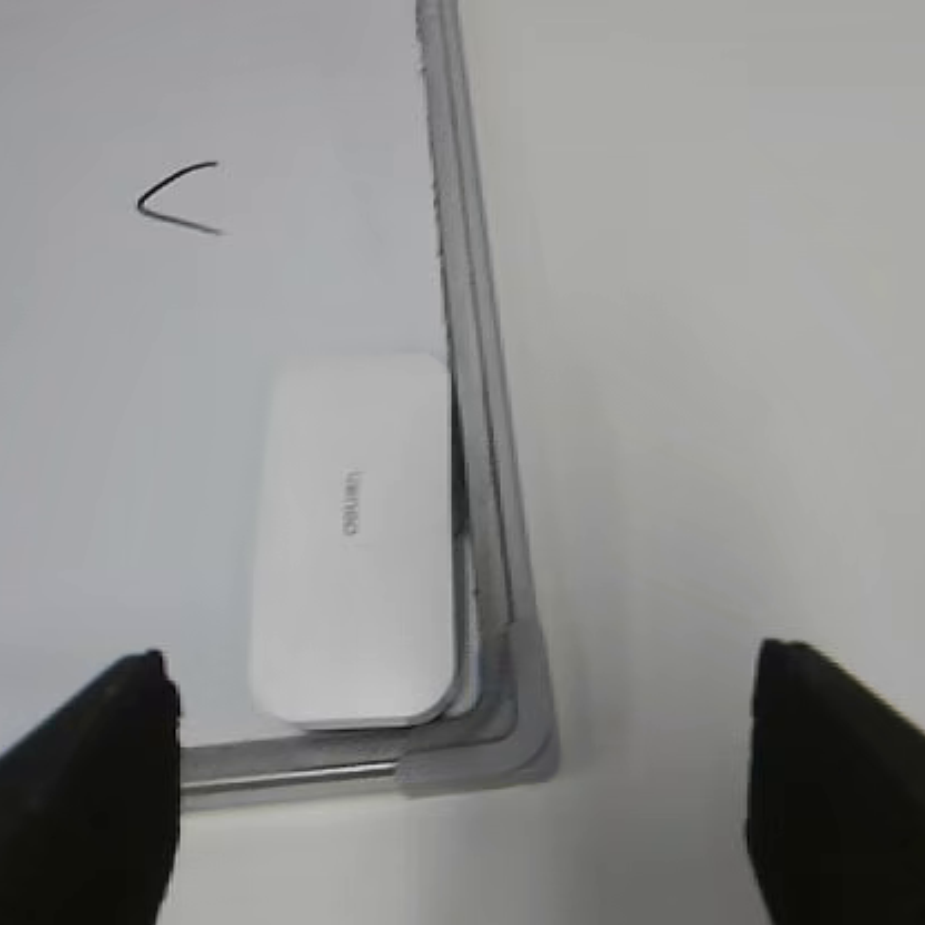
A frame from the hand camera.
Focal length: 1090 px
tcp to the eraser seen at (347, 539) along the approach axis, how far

20.4 cm

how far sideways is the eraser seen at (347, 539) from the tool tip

left by 3.1 cm

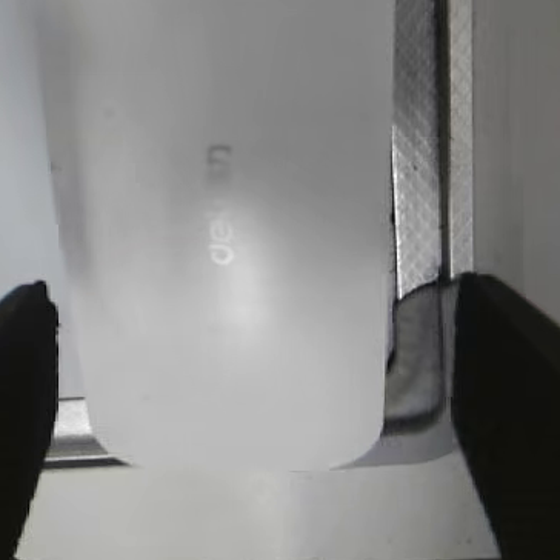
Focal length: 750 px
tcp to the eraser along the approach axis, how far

2.6 cm

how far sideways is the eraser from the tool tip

left by 0.7 cm

